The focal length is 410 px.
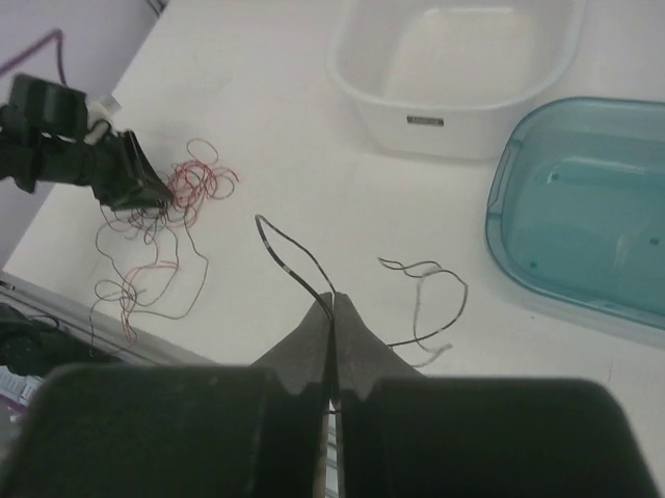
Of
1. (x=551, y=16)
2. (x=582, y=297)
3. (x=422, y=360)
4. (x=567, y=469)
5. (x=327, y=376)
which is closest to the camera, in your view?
(x=567, y=469)

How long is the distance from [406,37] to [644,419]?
64.0cm

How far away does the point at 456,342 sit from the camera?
1.627ft

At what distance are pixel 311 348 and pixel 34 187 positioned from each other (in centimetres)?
53.9

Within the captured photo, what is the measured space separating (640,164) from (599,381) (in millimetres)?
280

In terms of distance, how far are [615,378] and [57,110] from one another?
0.703 m

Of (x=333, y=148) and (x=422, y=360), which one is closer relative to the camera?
(x=422, y=360)

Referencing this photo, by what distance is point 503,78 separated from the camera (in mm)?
622

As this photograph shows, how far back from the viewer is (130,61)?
3.189 ft

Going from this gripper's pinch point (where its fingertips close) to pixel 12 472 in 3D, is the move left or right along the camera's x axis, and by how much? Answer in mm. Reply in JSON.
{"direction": "left", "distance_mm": 22}

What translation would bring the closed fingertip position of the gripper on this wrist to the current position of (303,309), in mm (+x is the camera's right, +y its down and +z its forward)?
(-44, 67, 413)

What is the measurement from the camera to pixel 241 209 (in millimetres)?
654

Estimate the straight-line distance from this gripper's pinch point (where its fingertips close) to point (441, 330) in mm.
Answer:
389

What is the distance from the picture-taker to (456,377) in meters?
0.034

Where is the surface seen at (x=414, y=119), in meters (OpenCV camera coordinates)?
(0.097, -0.162, 0.512)

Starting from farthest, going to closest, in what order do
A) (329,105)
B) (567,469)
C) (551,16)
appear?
(329,105) > (551,16) > (567,469)

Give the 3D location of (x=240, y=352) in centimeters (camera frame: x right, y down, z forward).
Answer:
(-13.3, 14.4, 56.1)

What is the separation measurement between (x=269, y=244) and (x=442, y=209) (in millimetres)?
258

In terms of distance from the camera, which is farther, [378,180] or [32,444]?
[378,180]

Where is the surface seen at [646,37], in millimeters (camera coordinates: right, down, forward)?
(450, -305, 592)

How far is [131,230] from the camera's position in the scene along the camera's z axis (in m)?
0.691

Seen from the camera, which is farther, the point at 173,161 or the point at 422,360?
the point at 173,161

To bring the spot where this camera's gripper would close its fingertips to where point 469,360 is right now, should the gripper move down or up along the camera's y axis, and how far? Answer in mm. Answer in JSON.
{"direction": "down", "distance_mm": 117}

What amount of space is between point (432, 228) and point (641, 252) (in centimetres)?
24.6

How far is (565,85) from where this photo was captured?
0.592m

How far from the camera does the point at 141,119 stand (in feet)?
2.621

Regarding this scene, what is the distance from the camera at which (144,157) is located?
0.621 metres
